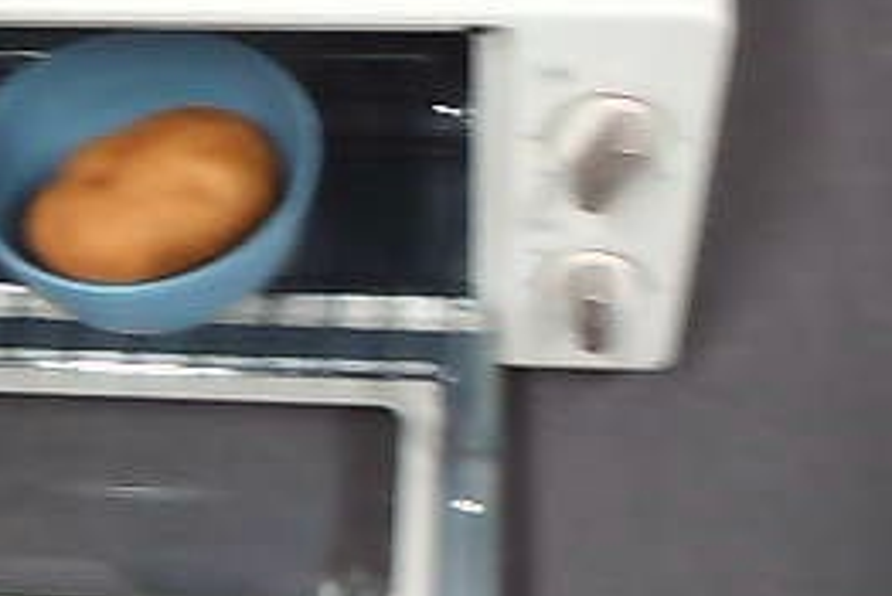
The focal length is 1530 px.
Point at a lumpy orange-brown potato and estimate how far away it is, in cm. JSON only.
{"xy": [154, 199], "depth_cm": 50.9}
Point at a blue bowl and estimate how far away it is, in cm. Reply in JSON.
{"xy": [86, 90], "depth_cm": 54.6}
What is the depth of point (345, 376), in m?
0.59
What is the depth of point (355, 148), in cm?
63.2
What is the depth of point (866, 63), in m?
0.72
